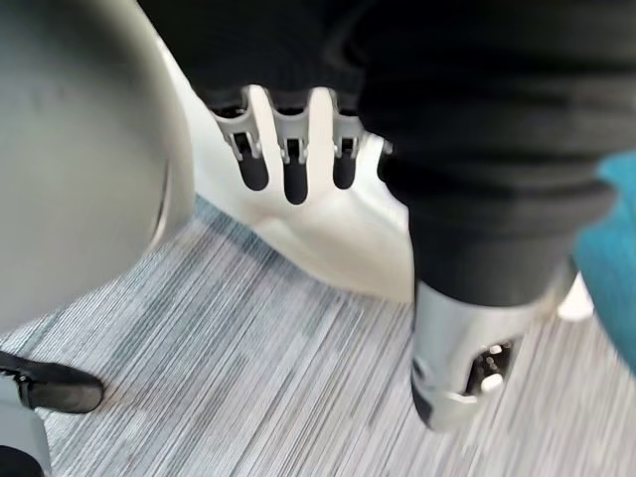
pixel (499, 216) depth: 0.06 metres.
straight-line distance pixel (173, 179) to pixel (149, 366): 0.52 metres.
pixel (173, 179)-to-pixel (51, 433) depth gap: 0.31 metres.
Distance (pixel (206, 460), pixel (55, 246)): 0.63 metres.
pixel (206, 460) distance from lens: 0.58 metres.
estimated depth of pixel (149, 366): 0.54 metres.
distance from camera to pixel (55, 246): 0.12 metres.
